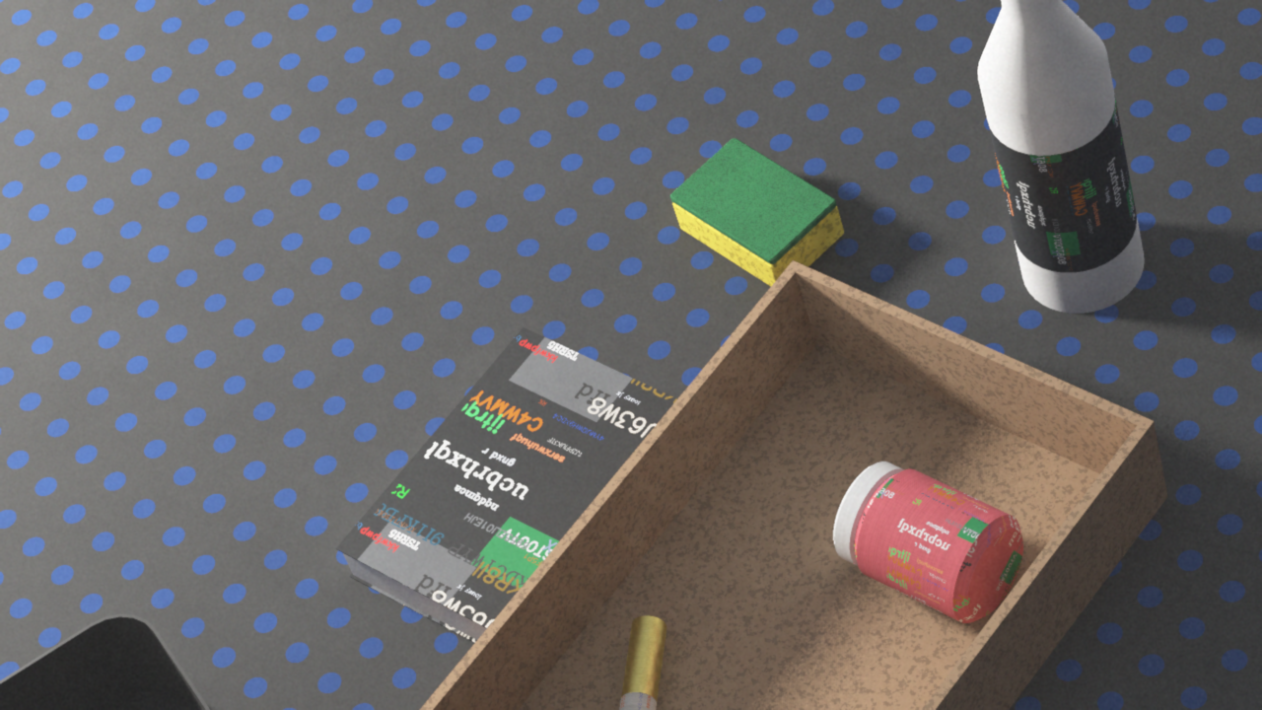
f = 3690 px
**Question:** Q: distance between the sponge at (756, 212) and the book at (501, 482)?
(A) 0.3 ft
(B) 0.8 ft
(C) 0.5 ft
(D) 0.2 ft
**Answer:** (B)

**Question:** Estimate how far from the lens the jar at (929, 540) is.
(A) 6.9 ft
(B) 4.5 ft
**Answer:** (A)

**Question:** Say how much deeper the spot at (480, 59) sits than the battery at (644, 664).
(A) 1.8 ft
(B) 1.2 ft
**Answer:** (B)

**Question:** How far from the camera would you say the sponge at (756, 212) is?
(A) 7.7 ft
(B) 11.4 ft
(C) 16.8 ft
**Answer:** (A)

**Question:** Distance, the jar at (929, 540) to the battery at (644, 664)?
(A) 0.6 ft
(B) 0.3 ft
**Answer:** (A)

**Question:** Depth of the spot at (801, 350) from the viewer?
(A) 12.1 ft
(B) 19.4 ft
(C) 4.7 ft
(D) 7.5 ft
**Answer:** (D)

